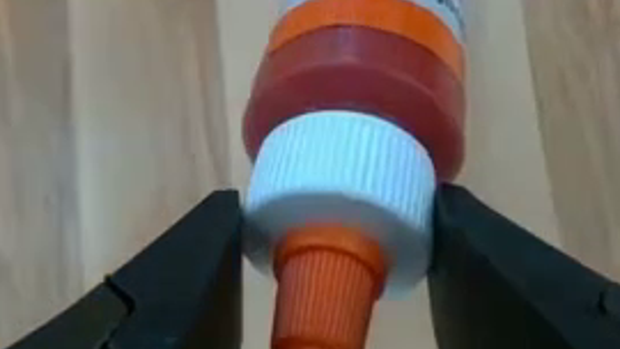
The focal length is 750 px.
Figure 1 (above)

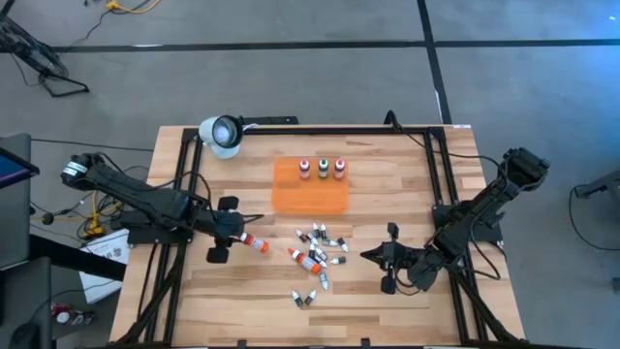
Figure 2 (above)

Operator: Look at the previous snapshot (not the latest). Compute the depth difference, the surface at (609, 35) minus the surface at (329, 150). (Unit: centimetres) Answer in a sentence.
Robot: Measured from the camera, the surface at (609, 35) sits behind the surface at (329, 150) by 11.8 cm.
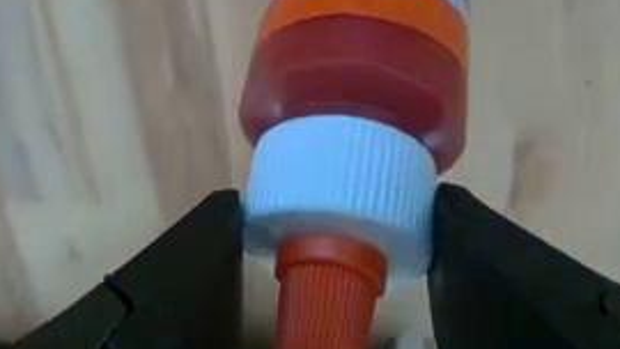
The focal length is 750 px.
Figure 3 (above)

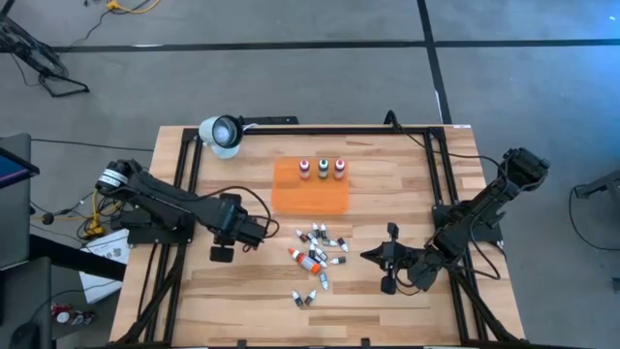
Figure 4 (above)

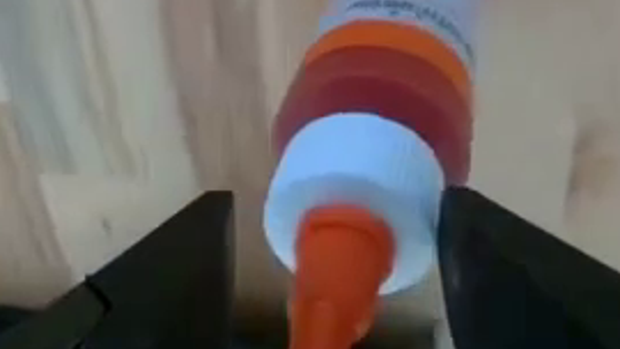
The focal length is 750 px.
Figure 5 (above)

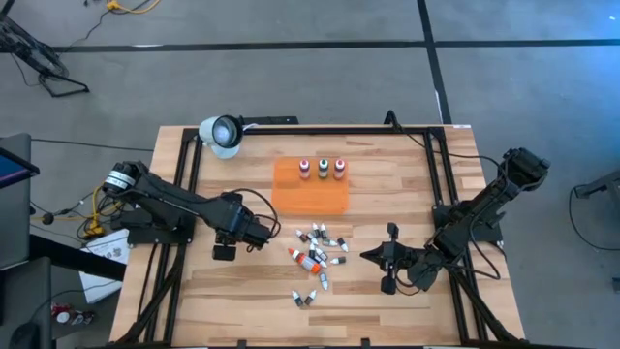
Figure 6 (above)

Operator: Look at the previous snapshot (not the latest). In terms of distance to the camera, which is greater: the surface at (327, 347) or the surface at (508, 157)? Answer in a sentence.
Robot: Between the surface at (327, 347) and the surface at (508, 157), the more distant from the lens is the surface at (508, 157).
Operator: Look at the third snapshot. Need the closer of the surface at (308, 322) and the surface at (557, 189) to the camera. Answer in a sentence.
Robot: From the camera's viewpoint, the closer of the surface at (308, 322) and the surface at (557, 189) is the surface at (308, 322).
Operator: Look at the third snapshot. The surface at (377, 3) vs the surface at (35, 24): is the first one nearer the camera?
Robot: yes
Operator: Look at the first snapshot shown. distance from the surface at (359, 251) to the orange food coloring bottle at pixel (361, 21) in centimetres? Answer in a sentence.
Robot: Measured in 3D, the distance from the surface at (359, 251) to the orange food coloring bottle at pixel (361, 21) is 3.5 cm.
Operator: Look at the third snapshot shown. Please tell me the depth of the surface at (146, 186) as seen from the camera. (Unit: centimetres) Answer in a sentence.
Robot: In camera coordinates, the surface at (146, 186) has a depth of 25.4 cm.
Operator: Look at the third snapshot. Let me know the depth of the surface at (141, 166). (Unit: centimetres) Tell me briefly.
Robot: The depth of the surface at (141, 166) is 24.8 cm.
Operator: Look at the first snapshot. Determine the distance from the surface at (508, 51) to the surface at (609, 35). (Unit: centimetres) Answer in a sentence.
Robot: The surface at (609, 35) lies at a distance from the surface at (508, 51) of about 3.0 cm.
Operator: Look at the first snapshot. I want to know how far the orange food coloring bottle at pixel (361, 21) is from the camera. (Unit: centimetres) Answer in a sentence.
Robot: The scene depth at the orange food coloring bottle at pixel (361, 21) is 10.9 cm.
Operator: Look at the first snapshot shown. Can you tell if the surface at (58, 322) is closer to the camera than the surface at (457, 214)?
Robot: yes
